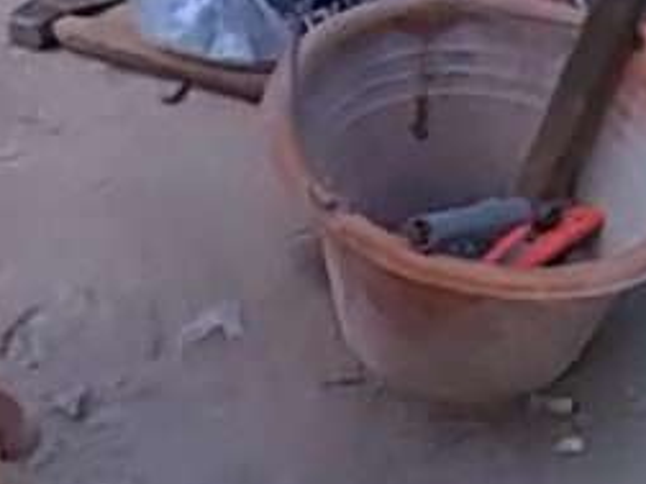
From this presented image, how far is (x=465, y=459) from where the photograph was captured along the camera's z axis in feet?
2.768

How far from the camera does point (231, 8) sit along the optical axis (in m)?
1.042

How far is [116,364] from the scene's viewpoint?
0.882 m

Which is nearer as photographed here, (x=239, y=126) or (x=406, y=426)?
(x=406, y=426)

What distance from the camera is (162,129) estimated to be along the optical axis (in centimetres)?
104.6

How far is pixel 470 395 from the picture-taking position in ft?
2.919

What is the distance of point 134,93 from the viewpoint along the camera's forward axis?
1062 millimetres

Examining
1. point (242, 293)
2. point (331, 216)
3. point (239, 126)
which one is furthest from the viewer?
point (239, 126)

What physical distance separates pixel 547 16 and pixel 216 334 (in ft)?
0.928

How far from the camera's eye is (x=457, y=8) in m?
0.916

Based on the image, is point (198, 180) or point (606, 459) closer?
point (606, 459)

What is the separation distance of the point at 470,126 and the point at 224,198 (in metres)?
0.186

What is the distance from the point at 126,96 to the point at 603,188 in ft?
1.193

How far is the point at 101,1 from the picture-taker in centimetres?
115.5

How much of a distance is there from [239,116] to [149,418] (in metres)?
0.273

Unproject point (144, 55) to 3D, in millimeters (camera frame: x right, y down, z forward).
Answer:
(-129, -136, 1077)

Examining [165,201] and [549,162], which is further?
[165,201]

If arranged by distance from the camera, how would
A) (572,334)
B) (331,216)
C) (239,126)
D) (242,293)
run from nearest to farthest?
(331,216) → (572,334) → (242,293) → (239,126)

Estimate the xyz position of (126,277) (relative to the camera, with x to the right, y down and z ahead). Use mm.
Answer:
(-123, 23, 926)

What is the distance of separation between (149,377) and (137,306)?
50 millimetres

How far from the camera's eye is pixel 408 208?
0.900 m

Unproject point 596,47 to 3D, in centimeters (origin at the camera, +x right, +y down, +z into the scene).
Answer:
(16.2, -11.5, 86.3)

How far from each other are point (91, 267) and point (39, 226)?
54mm
